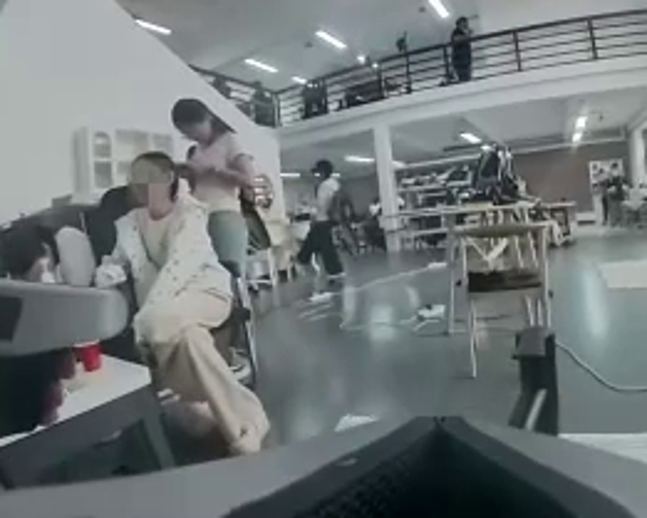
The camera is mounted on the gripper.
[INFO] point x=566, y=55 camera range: 4.09 meters
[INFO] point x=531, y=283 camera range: 1.38 meters
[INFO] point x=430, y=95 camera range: 5.27 meters
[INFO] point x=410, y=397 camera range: 1.53 meters
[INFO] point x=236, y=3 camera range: 6.22 meters
